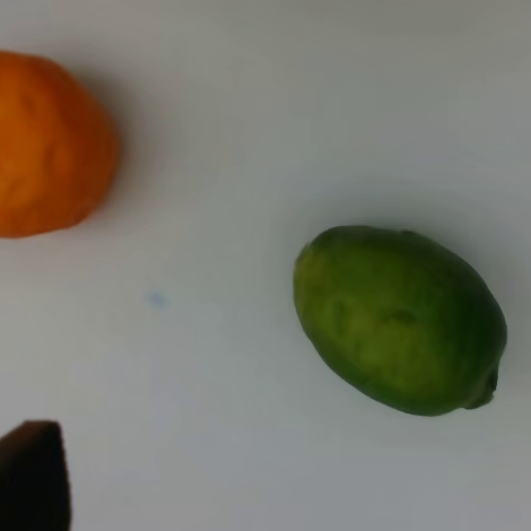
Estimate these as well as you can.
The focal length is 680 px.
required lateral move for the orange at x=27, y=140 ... left
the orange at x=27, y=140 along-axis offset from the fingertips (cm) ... 14.2
